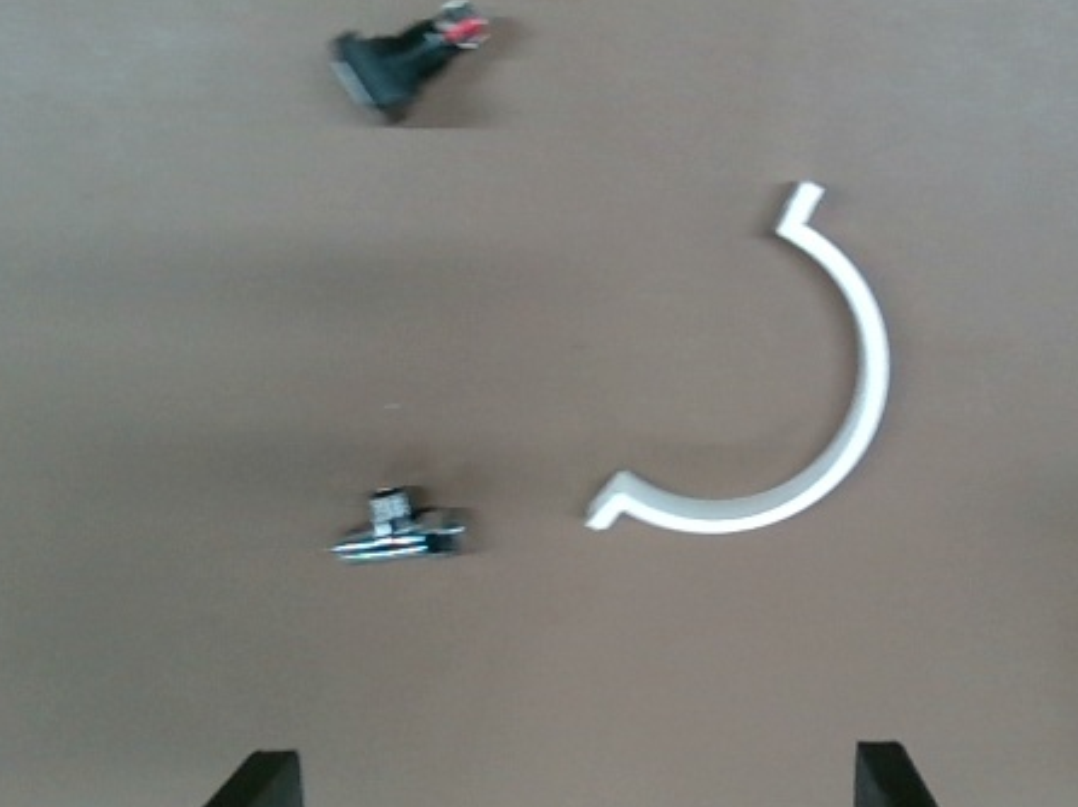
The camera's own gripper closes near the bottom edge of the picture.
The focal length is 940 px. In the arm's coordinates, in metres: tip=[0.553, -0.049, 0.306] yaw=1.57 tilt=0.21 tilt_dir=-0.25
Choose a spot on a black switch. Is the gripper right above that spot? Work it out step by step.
Black switch: at (407, 61)
Where the gripper would land: (653, 361)
Offset right in the picture ≈ -0.101 m
Offset up in the picture ≈ 0.141 m
Picture right, in the arm's axes = (cos(yaw), sin(yaw)) = (cos(1.57), sin(1.57)) = (0.001, 1.000)
Picture up, in the arm's axes = (-sin(yaw), cos(yaw)) = (-1.000, 0.001)
Move = offset right * picture right + offset up * picture up = -0.101 * (0.001, 1.000) + 0.141 * (-1.000, 0.001) = (-0.141, -0.101) m
Goal = tip + move = (0.553, -0.049) + (-0.141, -0.101) = (0.412, -0.150) m
Length of the move = sqrt((-0.141)^2 + (-0.101)^2) = 0.173 m
Lined up (within 0.02 m)? 0.173 >= 0.02, so no
